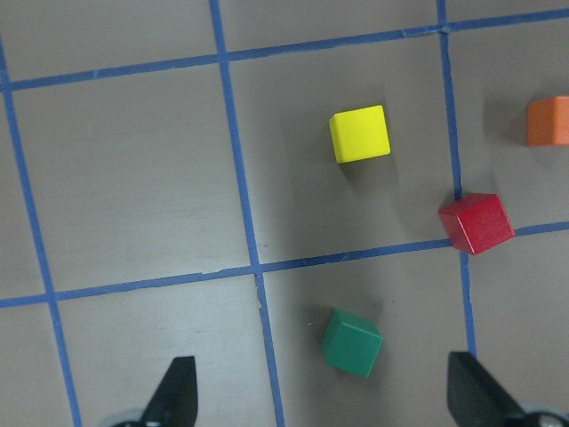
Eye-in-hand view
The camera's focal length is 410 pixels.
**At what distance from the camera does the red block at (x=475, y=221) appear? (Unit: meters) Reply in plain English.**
Looks like 0.446 m.

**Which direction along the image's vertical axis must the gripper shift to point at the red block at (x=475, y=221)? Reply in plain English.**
Up in the wrist-cam view.

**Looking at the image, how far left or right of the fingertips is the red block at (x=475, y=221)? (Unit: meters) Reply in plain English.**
My estimate is 0.191 m to the right.

